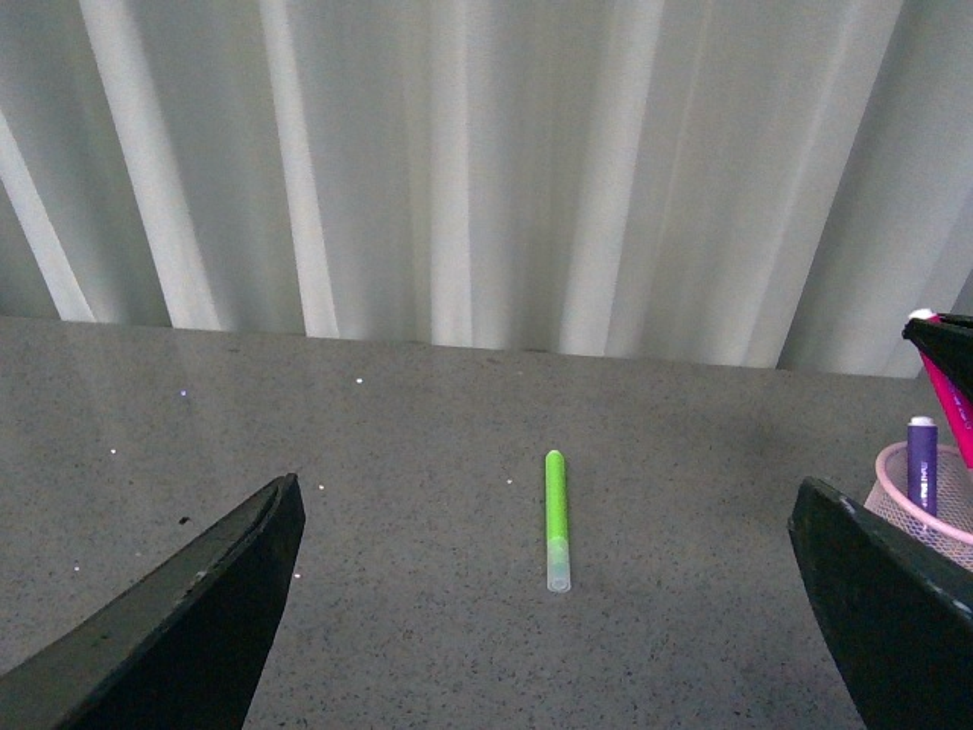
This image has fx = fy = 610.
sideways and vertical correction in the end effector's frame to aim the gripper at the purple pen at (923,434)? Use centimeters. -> right 27.1 cm and down 15.6 cm
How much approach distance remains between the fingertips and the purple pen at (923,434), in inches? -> about 9.3 in
